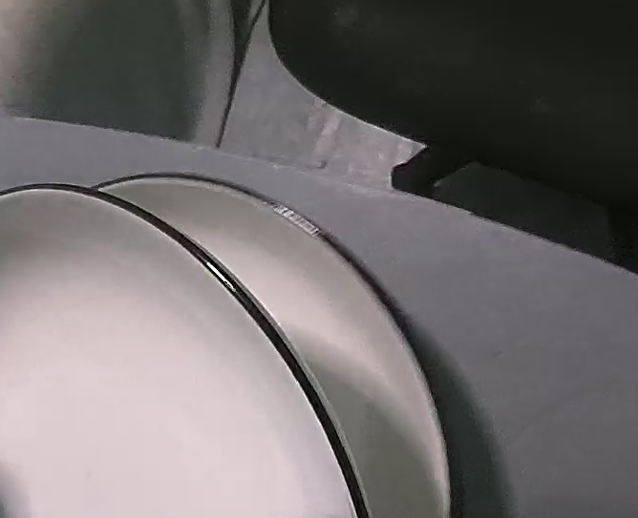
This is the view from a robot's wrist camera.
Input: quick check: the surface at [216, 288] or the surface at [351, 222] closer to cam?
Output: The surface at [216, 288] is nearer the lens.
Input: I want to know how far the surface at [14, 168] is from the camera. Give it in cm.
Output: Approximately 22.9 centimetres.
Input: Tell me whether the surface at [67, 230] is closer to the camera than the surface at [268, 188]. (yes/no)
Output: yes
Input: Which is the closer of the two, the surface at [244, 217] or the surface at [21, 174]?
Output: The closer one is the surface at [244, 217].
Input: Please give distance of the surface at [67, 230] from the surface at [351, 222]. Give it in cm.
Output: Just about 7.9 centimetres.
